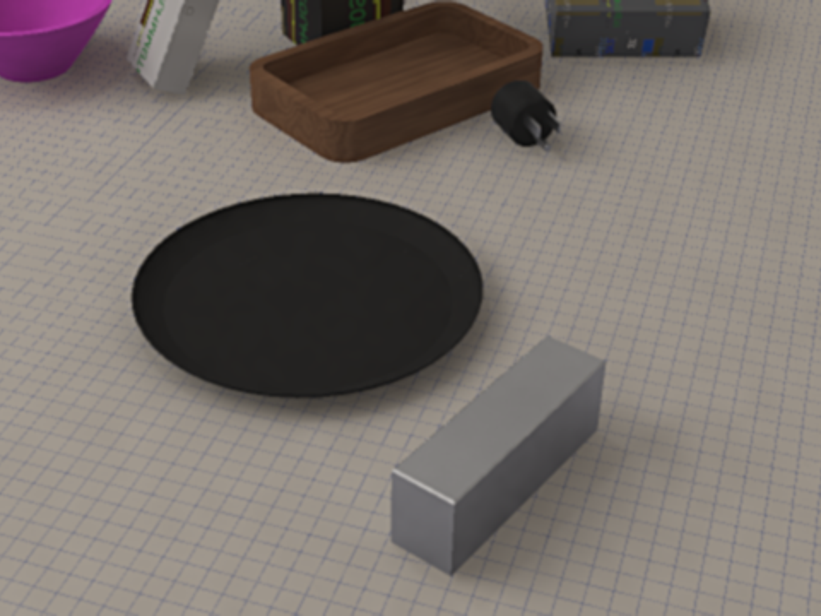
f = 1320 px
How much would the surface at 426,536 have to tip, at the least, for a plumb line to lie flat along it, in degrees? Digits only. 0
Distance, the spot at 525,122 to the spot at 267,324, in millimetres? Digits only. 211
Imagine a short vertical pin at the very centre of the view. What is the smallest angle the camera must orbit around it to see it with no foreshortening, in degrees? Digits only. 36
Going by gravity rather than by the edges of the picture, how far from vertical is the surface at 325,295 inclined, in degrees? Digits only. 90
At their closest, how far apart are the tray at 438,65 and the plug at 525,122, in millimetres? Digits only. 18
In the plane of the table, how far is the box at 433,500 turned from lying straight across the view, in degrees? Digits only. 53
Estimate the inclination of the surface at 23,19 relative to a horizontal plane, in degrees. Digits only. 53
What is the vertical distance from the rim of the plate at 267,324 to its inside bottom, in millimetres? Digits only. 9
